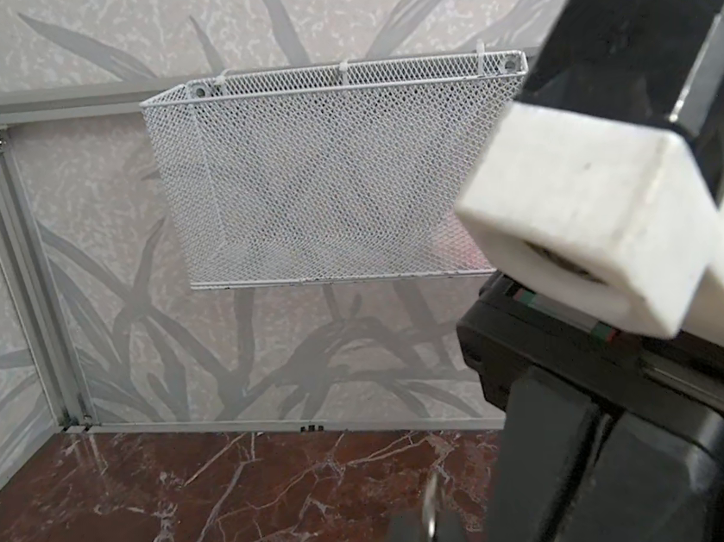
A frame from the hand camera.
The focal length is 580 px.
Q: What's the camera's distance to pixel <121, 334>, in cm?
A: From the lens, pixel <121, 334> is about 79.6 cm away.
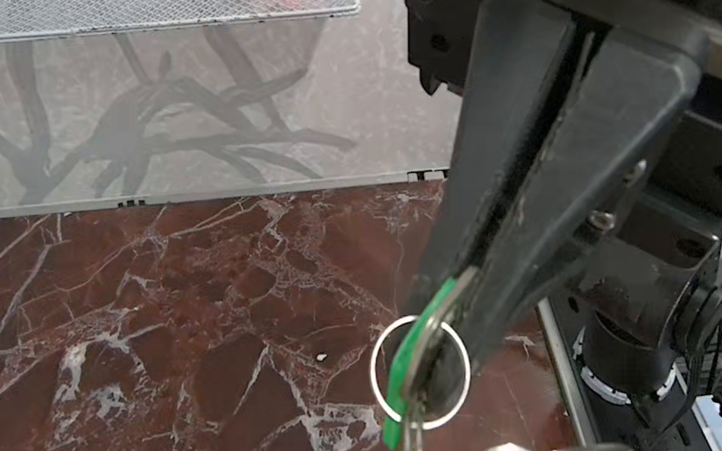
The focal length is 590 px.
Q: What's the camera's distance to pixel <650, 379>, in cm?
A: From the lens, pixel <650, 379> is about 39.4 cm away.
